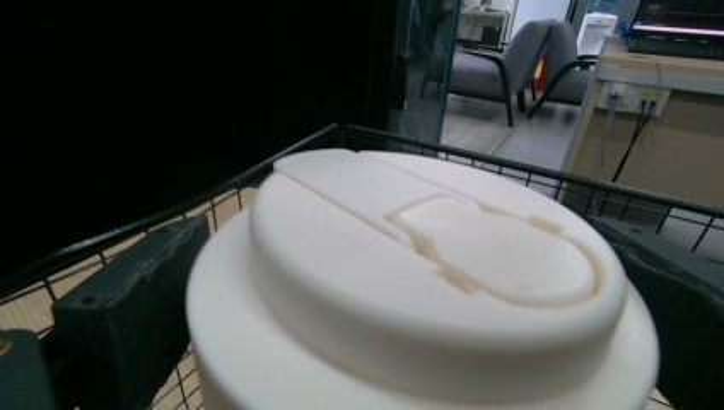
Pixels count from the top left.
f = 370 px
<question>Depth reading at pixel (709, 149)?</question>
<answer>The depth is 1096 millimetres.</answer>
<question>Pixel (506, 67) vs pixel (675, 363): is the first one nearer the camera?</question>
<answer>No.</answer>
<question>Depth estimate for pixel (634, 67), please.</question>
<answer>About 1094 millimetres from the camera.</answer>
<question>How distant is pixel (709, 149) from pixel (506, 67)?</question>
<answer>Somewhere around 2045 millimetres.</answer>
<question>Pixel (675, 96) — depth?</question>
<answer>1078 millimetres, roughly.</answer>
